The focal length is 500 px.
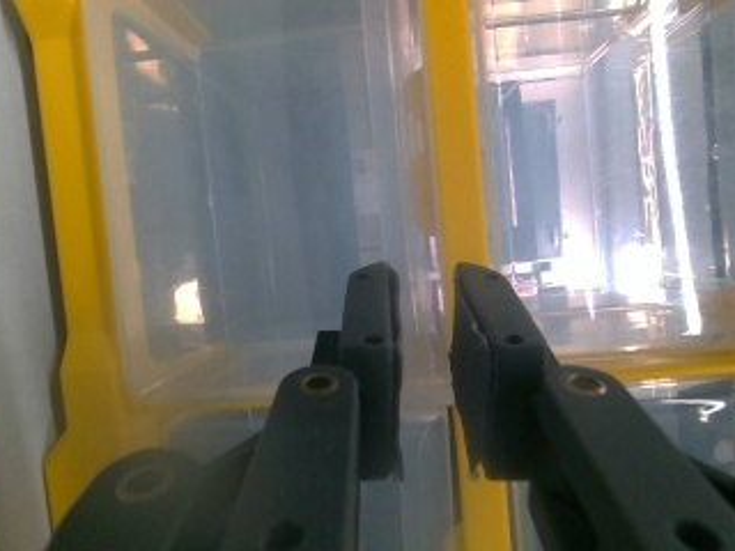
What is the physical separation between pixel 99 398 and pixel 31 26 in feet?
0.31

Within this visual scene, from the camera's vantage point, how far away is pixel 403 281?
3.78 inches

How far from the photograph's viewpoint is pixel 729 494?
0.06 metres

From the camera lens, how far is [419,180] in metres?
0.10

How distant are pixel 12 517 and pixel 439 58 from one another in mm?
143

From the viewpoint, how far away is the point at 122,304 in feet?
0.38

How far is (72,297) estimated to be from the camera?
0.11 meters

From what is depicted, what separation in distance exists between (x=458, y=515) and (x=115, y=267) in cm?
9.4

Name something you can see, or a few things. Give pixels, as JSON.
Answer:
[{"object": "clear drawers", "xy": [630, 265]}]

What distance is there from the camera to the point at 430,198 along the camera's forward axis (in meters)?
0.10

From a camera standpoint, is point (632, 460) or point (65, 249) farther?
point (65, 249)

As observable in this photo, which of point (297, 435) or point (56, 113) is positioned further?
point (56, 113)

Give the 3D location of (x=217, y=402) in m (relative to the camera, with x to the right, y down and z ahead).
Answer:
(-0.033, 0.028, 0.112)

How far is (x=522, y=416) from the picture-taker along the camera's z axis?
2.93 inches

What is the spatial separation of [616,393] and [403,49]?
0.07 metres

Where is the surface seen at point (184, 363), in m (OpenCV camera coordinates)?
(-0.048, 0.023, 0.134)

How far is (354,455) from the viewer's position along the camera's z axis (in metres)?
0.06

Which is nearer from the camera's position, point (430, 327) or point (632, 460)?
point (632, 460)
